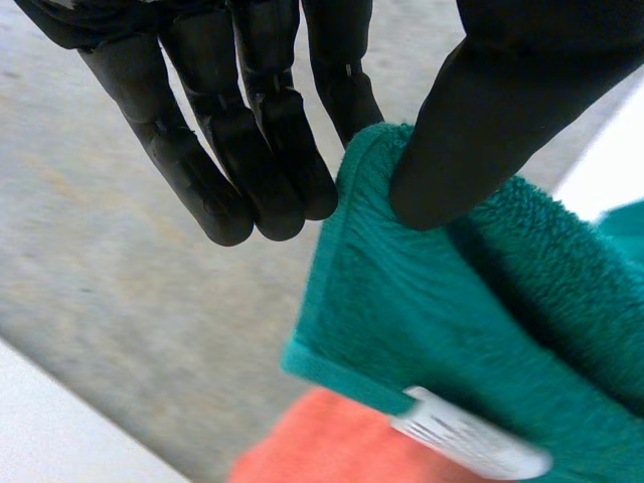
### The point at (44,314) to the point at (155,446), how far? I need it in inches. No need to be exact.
approximately 10 in

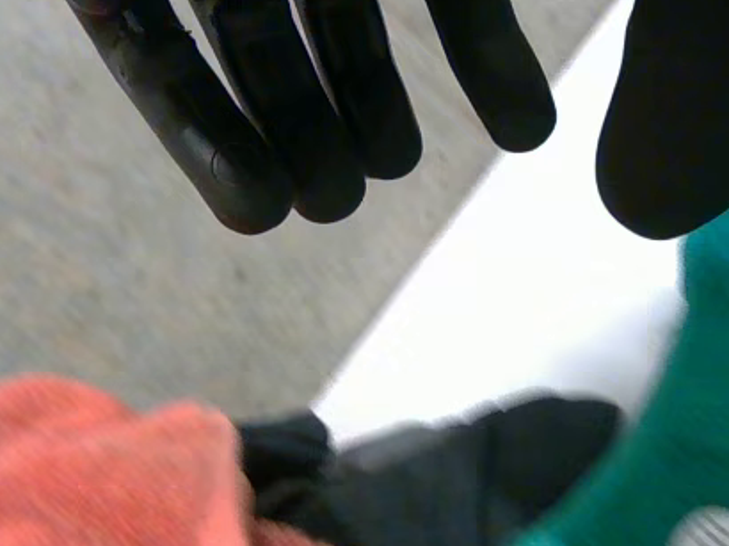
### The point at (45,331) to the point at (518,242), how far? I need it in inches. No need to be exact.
approximately 12 in

